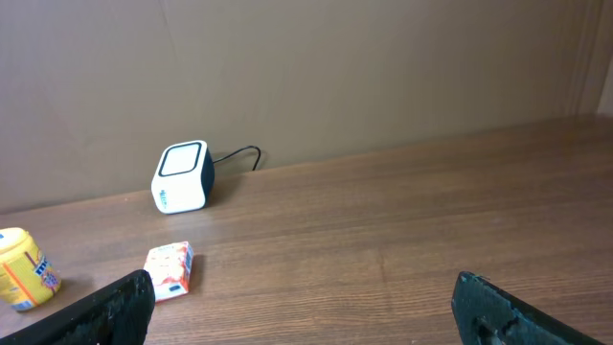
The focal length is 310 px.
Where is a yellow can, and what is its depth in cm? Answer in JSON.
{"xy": [21, 268], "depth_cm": 36.9}
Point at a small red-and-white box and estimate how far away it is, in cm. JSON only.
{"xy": [170, 268], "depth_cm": 36.0}
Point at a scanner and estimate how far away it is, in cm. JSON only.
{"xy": [183, 177], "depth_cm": 52.5}
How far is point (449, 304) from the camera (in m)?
0.29
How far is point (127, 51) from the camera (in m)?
0.56
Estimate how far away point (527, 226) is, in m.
0.36
